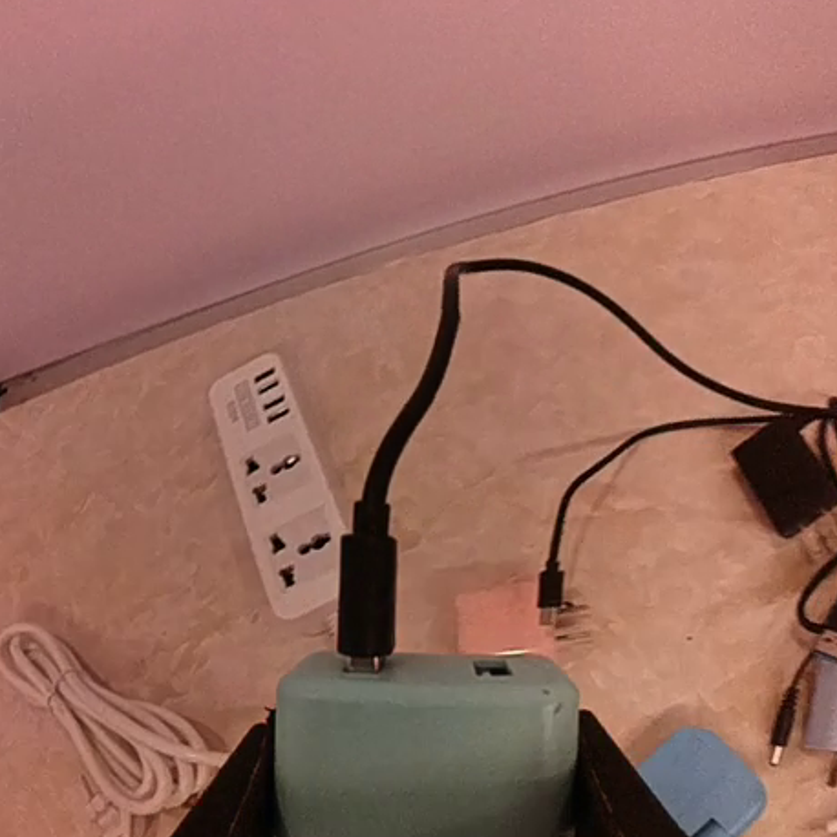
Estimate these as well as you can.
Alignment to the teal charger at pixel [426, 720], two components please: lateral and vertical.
Just 1 millimetre right and 21 millimetres up.
